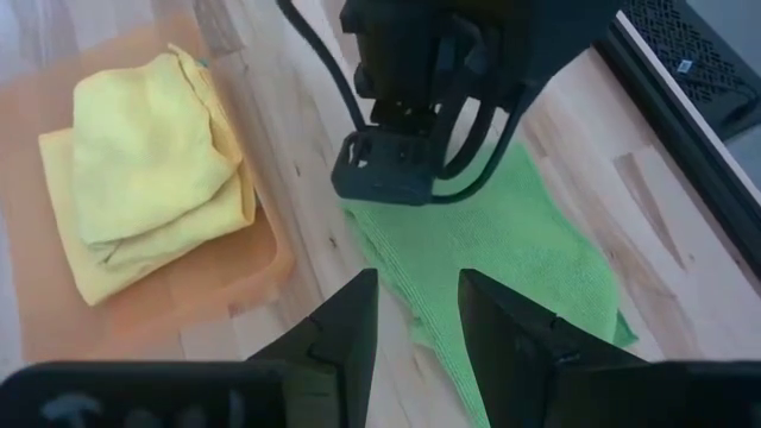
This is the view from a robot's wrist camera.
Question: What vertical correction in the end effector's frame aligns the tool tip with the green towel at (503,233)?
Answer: Down 7.2 centimetres.

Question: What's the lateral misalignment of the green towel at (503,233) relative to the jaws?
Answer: Right 9.1 centimetres.

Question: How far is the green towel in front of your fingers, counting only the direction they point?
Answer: Approx. 20.3 centimetres.

